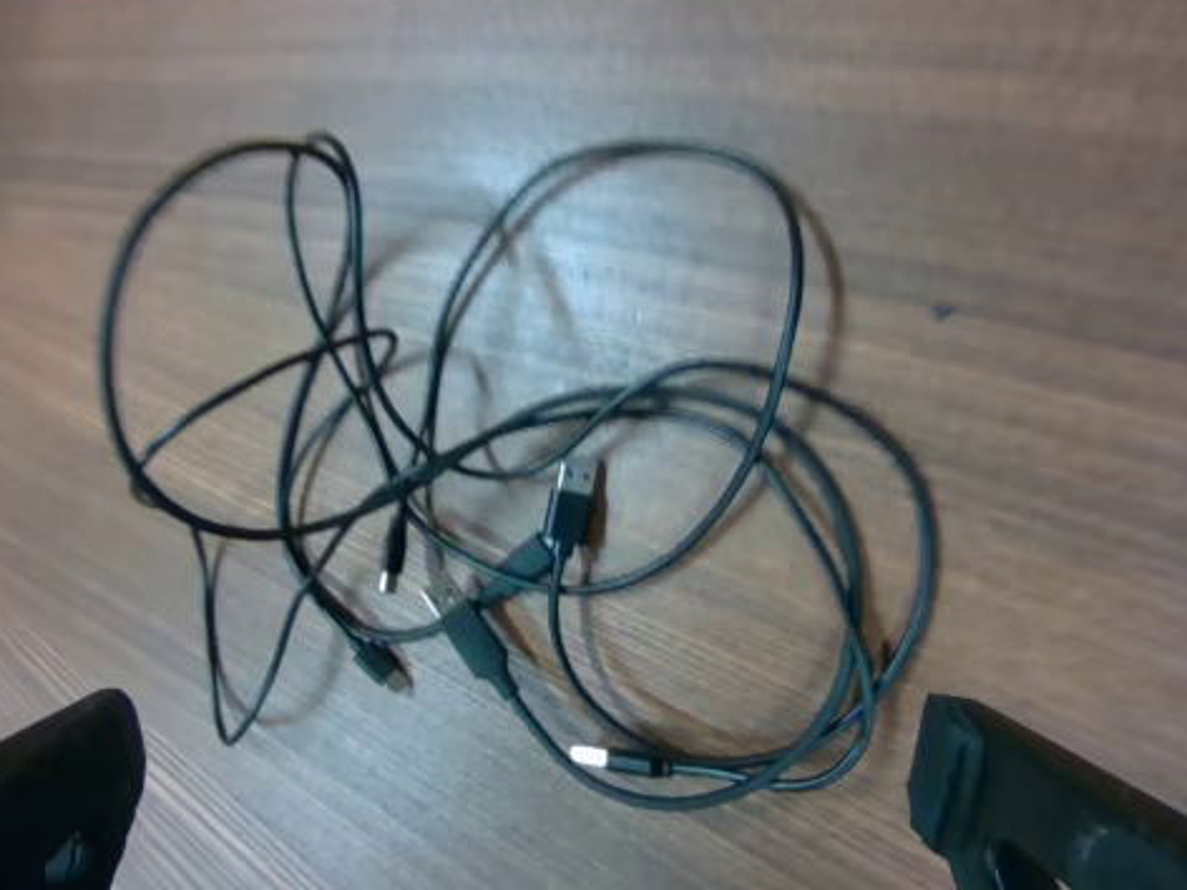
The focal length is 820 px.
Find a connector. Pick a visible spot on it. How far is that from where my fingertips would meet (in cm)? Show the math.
Where the fingertips would meet: pixel (538, 735), depth ~ 9.5 cm
Connector: pixel (567, 524), depth ~ 27.3 cm
Ahead = object depth - fingertip depth = 27.3 - 9.5 = 17.8 cm
Right of the fingertips ~ 0.9 cm
Down from the fingertips ~ -0.5 cm
Straight-line distance = sqrt(ahead**2 + right**2 + down**2) = sqrt(17.8**2 + 0.9**2 + (-0.5)**2) = 17.8 cm
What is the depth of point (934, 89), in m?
0.23
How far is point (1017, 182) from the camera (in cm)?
21.5
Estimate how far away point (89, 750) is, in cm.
8.4
